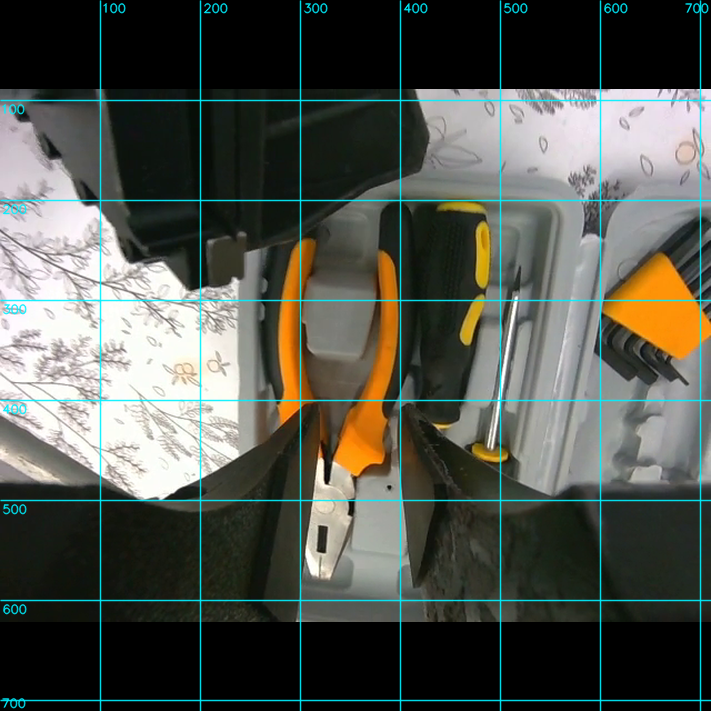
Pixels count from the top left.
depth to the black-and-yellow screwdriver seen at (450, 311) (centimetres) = 15.6
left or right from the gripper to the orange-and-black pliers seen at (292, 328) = left
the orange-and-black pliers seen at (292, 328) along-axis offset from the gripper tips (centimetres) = 3.6
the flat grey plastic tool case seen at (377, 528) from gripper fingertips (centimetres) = 6.6
